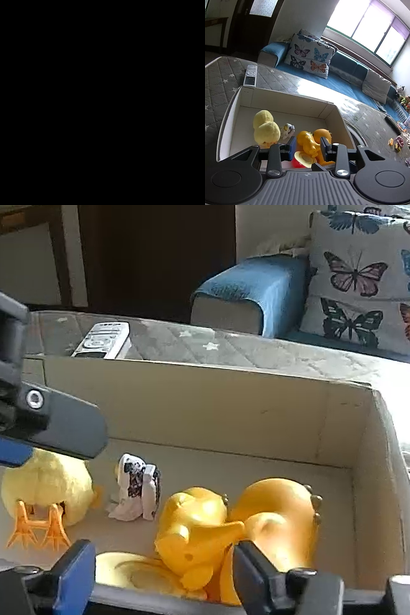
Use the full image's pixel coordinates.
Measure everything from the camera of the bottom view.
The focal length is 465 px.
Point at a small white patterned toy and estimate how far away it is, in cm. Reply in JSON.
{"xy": [136, 487], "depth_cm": 26.6}
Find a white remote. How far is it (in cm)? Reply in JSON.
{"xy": [102, 338], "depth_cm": 53.0}
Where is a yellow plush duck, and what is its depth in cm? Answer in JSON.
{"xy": [49, 484], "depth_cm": 24.1}
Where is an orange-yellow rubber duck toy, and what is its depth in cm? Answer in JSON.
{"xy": [214, 527], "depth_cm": 20.9}
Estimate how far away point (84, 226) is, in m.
2.228
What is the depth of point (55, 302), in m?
2.549
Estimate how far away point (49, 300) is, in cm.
256.2
